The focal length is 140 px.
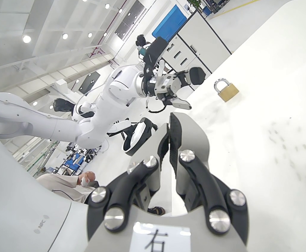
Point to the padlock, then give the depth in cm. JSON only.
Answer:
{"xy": [227, 89], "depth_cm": 35.5}

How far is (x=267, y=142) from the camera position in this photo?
211 mm

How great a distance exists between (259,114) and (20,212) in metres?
0.519

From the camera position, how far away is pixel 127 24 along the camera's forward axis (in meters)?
5.220

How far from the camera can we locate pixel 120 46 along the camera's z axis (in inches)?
216.44

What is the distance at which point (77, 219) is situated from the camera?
1.145ft

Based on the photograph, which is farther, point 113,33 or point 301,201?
point 113,33

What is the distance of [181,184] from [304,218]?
0.516ft

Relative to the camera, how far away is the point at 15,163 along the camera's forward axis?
0.348m

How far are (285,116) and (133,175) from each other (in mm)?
259

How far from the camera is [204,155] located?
0.092m

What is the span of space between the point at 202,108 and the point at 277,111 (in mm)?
233

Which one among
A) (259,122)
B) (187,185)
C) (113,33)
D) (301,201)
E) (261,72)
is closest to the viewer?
(187,185)

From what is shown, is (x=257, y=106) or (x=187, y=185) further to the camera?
(x=257, y=106)

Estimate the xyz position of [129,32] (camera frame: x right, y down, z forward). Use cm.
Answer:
(-85.4, -355.0, 521.5)

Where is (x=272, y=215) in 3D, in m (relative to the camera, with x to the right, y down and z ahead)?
(0.141, 0.105, 0.155)

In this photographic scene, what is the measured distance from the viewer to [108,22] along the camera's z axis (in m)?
5.164

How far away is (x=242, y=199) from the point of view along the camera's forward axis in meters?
0.064
